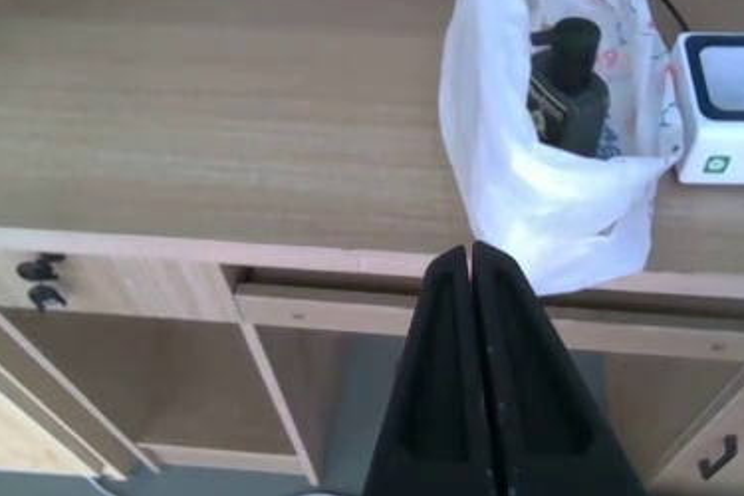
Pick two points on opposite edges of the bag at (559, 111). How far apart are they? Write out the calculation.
Real span ≈ 18.2 cm
Endpoints: (439, 111), (677, 111)
Apparent span = 677 − 439 = 238 px
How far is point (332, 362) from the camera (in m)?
1.099
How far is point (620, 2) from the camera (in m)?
0.570
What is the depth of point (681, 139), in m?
0.473
